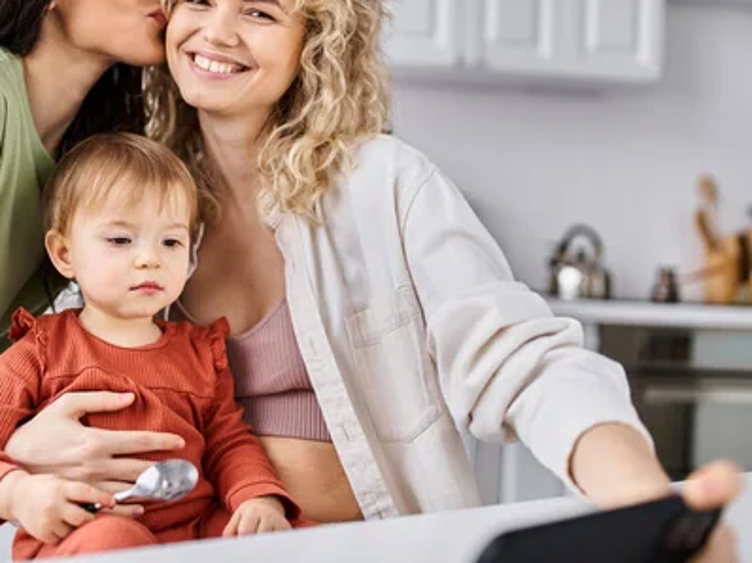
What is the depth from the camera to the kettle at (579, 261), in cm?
387.3
